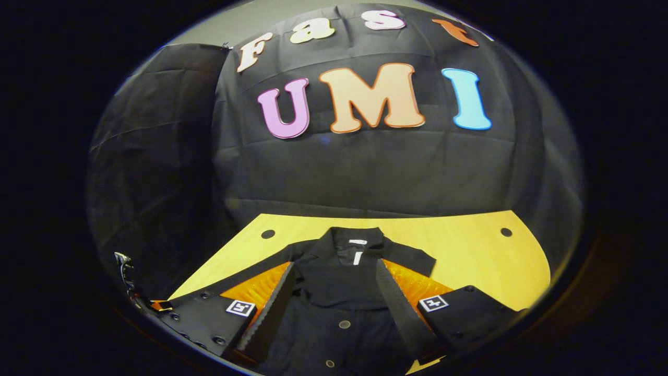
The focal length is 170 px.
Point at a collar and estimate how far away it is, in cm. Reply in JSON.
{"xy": [337, 236], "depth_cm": 51.2}
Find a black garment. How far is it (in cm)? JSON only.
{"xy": [342, 302], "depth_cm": 30.2}
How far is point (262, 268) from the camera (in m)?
0.41
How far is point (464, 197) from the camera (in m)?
0.53
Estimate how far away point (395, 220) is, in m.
0.55
